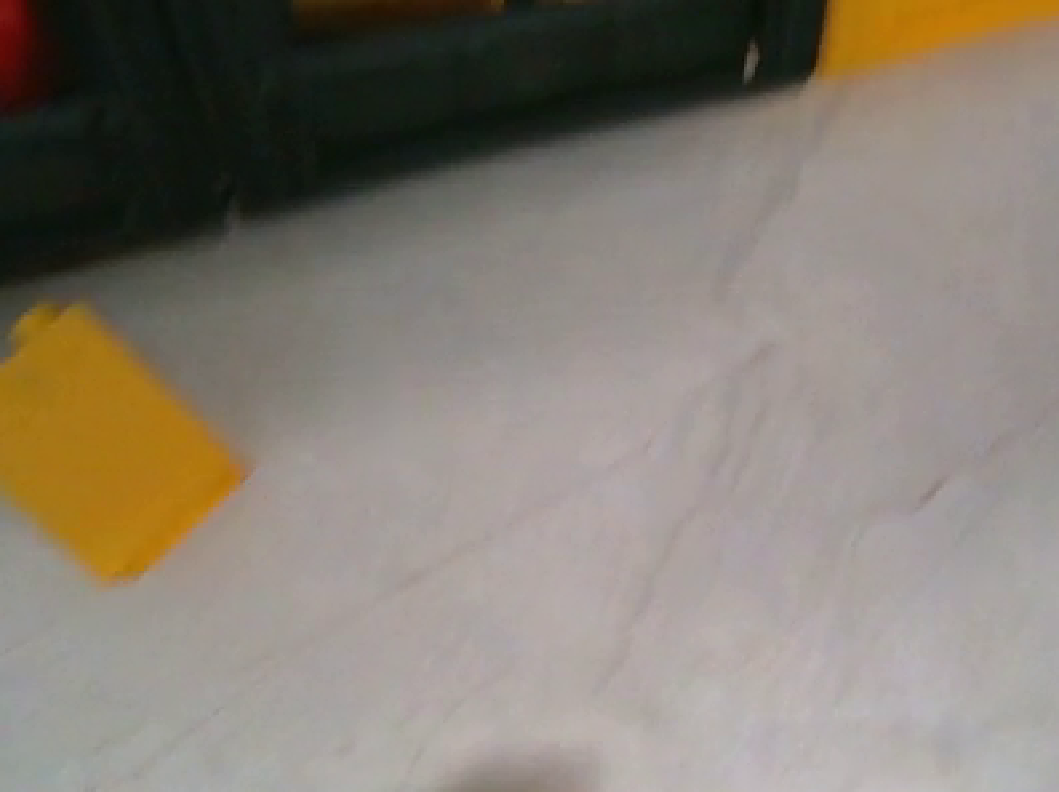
1. Which side edge of the image, left or right, would the yellow lego at 73,428 reach if pushed sideways along the longest route out?
right
2. Suppose the picture is rotated 270 degrees clockwise. Is the yellow lego at 73,428 then in the top or bottom half?
bottom
